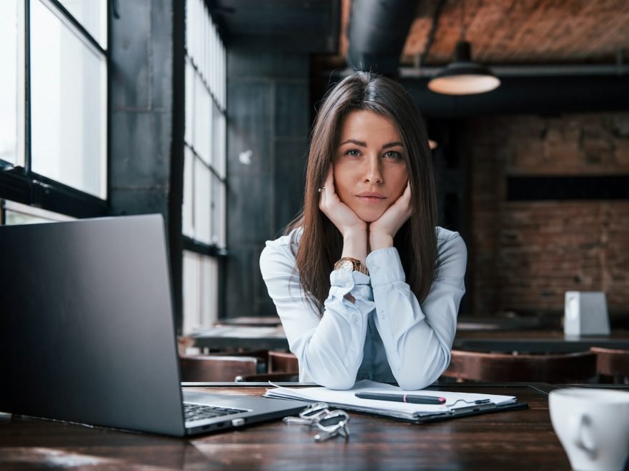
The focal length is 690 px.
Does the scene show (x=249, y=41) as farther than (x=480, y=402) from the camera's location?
Yes

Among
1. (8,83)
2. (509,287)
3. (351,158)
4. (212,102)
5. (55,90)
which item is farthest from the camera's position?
(509,287)

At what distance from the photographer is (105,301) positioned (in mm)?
887

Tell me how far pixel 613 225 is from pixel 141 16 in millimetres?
7013

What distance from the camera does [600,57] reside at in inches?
311

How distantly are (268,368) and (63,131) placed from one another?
141 centimetres

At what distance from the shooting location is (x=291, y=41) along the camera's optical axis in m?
7.07

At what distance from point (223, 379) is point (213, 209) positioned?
15.0 ft

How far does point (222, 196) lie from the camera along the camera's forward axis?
715cm

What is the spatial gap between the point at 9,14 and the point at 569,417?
243 centimetres

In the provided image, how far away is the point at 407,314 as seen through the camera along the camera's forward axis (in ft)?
4.68

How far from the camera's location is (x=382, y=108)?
1566 mm

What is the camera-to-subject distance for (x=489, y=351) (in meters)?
3.04

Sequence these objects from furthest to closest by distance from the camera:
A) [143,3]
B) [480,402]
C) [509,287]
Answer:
[509,287], [143,3], [480,402]

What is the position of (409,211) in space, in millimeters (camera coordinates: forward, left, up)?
(1582, -218, 55)

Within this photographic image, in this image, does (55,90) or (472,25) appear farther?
(472,25)

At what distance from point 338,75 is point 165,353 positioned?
273 inches

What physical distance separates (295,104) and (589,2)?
302cm

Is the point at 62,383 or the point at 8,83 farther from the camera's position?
the point at 8,83

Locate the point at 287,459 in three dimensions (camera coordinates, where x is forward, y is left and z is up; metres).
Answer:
(0.78, 0.03, -0.25)

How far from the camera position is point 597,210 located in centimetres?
882

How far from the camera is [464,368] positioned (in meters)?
2.43

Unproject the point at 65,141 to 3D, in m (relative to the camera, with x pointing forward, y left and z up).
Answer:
(3.12, 1.12, 0.42)
